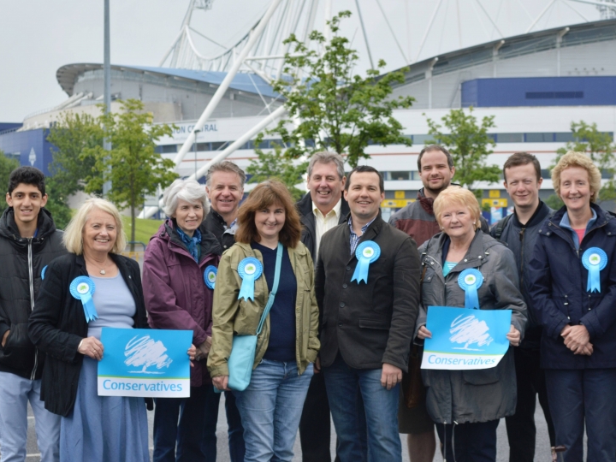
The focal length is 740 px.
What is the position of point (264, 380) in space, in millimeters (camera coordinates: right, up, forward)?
(-251, -867, 4307)

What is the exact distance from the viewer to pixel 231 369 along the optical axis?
4233mm

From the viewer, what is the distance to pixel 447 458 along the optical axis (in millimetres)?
4464

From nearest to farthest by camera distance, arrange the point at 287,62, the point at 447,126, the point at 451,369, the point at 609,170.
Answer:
the point at 451,369 → the point at 287,62 → the point at 447,126 → the point at 609,170

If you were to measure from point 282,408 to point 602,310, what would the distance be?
1.96m

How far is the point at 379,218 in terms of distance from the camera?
15.0ft

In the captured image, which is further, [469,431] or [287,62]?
[287,62]

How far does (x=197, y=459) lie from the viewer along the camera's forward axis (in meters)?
4.85

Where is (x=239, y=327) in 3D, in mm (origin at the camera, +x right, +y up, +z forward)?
(-393, -549, 4240)

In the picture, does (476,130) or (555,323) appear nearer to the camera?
(555,323)

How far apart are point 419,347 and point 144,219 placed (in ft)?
168

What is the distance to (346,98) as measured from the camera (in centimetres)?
2104

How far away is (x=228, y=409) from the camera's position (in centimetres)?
518

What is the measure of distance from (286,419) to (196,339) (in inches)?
28.8

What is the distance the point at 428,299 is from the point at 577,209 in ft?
3.54

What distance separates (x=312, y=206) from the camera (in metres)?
5.40

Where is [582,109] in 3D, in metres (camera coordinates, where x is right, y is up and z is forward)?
(24.65, 10.96, 66.13)

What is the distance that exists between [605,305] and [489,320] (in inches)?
26.9

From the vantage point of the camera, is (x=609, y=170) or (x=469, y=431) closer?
(x=469, y=431)

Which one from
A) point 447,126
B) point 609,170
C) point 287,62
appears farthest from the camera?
point 609,170

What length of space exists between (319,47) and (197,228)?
20988 mm

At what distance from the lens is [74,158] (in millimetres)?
67770

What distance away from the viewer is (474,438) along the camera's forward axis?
14.4 ft
